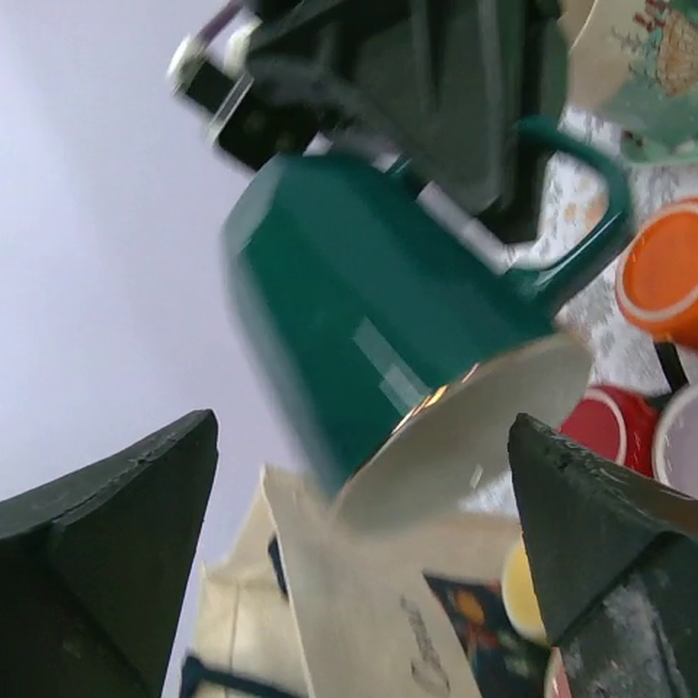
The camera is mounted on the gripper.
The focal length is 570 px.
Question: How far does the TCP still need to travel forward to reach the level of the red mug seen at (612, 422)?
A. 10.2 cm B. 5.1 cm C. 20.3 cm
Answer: A

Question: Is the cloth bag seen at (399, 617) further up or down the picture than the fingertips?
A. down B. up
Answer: A

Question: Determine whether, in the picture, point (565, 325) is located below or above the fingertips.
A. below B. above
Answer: B

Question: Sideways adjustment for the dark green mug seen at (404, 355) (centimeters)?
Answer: 1.1 cm right

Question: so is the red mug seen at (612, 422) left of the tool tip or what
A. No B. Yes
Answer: A

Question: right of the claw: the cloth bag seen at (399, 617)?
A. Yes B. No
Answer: A

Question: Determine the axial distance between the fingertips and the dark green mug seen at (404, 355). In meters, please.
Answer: 0.006 m

